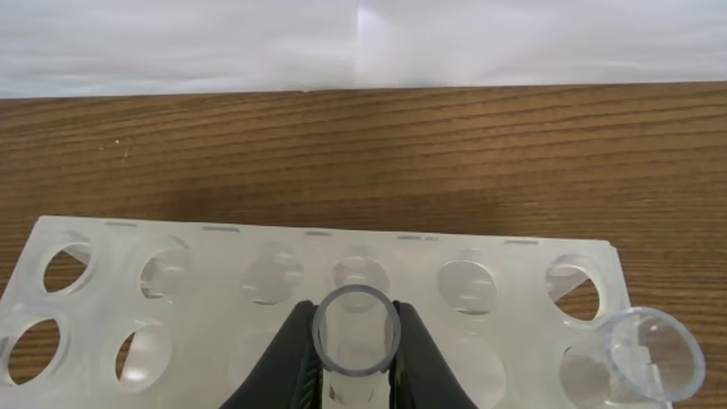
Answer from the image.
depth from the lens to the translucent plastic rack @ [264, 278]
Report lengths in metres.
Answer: 0.125
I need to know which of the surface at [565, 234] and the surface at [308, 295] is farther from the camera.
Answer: surface at [565, 234]
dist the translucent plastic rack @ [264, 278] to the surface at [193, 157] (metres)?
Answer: 0.155
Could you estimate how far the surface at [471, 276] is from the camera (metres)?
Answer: 0.126
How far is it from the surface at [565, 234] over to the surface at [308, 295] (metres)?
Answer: 0.167
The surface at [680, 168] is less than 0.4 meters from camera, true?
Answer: yes
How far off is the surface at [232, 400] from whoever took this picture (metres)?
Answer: 0.065
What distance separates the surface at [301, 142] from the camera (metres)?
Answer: 0.256
